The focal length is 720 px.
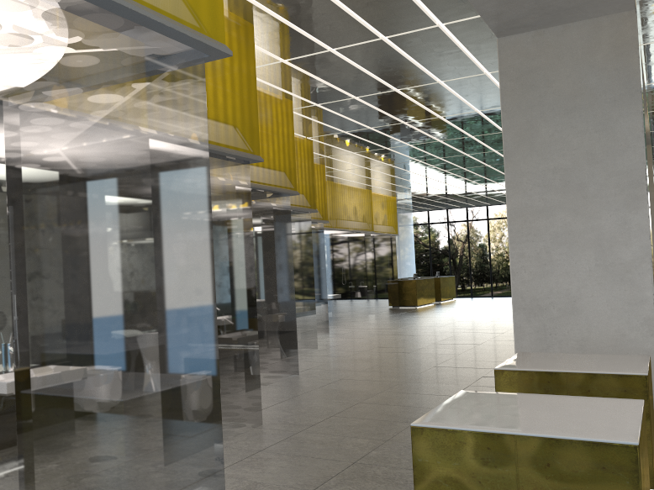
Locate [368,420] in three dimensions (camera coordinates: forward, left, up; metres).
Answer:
(10.91, -0.56, -2.56)

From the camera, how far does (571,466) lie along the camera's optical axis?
4.82m

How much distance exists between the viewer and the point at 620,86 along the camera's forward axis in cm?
1051

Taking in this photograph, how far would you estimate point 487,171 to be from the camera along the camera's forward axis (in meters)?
31.4

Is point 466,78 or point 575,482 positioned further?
point 466,78

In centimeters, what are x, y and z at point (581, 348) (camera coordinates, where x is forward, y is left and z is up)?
(1062, -323, -138)

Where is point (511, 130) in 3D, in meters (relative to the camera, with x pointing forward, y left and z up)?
(10.97, -2.46, 1.58)

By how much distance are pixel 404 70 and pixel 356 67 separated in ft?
3.40

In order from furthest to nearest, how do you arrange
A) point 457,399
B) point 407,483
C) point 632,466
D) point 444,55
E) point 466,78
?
1. point 466,78
2. point 444,55
3. point 407,483
4. point 457,399
5. point 632,466

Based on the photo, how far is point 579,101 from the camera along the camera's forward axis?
35.0ft

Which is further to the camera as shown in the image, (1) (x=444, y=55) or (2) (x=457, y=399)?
(1) (x=444, y=55)

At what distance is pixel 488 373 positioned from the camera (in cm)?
1564

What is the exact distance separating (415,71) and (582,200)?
198 inches

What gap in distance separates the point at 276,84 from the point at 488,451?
34.7 feet

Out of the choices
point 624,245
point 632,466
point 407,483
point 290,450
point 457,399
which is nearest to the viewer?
point 632,466

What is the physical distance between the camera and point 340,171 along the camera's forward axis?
2822 cm

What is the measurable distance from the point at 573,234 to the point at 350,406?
4155 mm

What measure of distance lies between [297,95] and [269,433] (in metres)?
8.07

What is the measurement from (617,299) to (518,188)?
188 cm

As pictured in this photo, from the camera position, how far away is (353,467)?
27.3ft

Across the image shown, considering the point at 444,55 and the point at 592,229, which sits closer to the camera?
the point at 592,229

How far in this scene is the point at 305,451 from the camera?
899cm

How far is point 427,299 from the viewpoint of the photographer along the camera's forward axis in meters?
42.4
